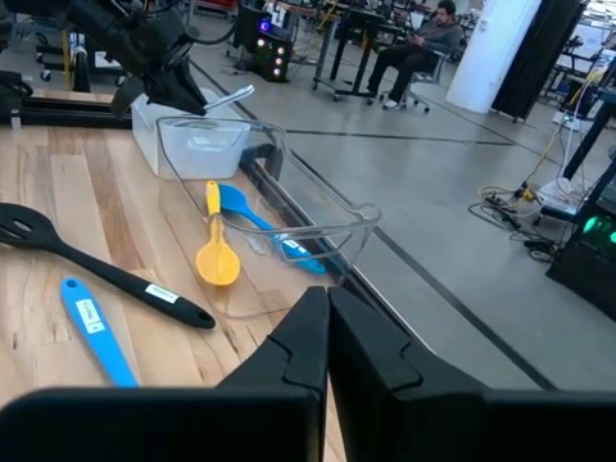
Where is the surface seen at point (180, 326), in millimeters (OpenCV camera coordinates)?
(-113, 85, 364)

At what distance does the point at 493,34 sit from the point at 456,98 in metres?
0.86

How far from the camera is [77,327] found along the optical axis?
0.33 meters

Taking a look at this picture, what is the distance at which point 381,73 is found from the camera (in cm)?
493.6

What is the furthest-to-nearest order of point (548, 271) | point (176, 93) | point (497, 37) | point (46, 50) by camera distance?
point (497, 37)
point (46, 50)
point (548, 271)
point (176, 93)

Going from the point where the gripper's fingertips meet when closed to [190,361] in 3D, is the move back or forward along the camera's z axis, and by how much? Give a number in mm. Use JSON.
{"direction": "forward", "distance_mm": 228}

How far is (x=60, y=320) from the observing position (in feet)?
1.10

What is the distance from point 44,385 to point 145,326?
0.287 feet

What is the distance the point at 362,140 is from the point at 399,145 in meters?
0.42

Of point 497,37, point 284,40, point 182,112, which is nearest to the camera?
point 182,112

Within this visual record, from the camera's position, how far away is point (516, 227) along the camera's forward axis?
315.3 cm

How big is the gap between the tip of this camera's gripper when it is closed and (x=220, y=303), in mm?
311

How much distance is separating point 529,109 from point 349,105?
2790 millimetres

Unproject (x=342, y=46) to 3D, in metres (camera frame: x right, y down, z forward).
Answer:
(0.396, -2.178, 4.962)

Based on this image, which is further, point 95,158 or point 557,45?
point 557,45

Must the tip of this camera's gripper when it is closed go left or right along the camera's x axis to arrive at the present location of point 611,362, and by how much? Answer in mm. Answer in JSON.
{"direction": "right", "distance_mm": 1423}

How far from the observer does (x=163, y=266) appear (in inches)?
16.78

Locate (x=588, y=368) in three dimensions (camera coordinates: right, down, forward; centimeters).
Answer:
(126.7, 62.5, 194.1)

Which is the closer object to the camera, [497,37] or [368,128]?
[368,128]

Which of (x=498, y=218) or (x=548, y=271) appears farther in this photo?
(x=498, y=218)

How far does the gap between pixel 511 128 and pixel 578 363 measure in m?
4.48

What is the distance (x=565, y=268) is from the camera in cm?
258.0

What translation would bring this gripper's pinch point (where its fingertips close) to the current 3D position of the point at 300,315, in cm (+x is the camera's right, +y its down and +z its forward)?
(-0.7, -0.2, -2.5)

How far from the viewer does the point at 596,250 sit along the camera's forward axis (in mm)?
2454

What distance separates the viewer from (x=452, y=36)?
16.121ft

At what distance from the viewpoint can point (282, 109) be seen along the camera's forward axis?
4.05 meters

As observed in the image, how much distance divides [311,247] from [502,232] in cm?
283.5
